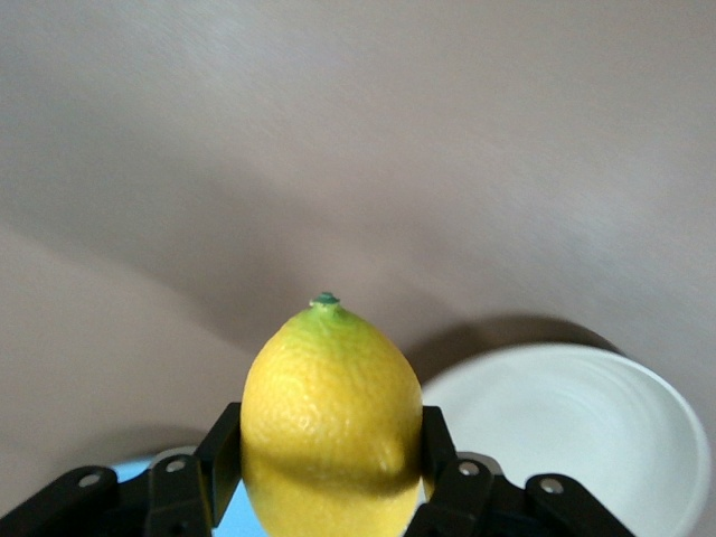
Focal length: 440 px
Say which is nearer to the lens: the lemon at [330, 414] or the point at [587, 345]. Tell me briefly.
Going with the lemon at [330, 414].
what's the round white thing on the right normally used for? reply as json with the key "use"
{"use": "serving or holding food"}
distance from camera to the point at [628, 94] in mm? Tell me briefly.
Somewhere near 210 mm.
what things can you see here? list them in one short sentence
there's a yellow lemon, a round white dish, part of something light blue and black gripper fingers on a greyish-beige surface.
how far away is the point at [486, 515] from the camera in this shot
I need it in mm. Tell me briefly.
Somewhere near 93 mm.
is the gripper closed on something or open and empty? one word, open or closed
closed
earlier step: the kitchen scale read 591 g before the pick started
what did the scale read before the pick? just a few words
it read 591 g
